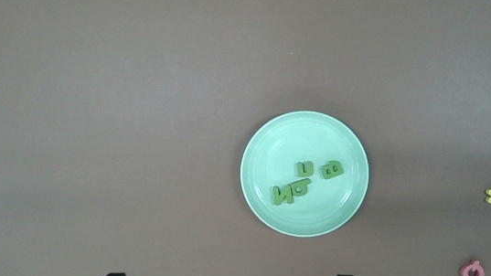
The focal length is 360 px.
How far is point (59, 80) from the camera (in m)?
0.605
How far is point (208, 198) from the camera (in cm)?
60.4
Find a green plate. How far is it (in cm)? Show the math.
Position in the image: (312, 207)
Edges: (240, 174), (368, 174)
Span in pixels = 368 - 240 = 128 px
Actual span ~ 19.9 cm
Depth = focal length * actual span / span in pixels = 360 * 19.9 / 128 = 56.0 cm
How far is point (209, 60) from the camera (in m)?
0.578
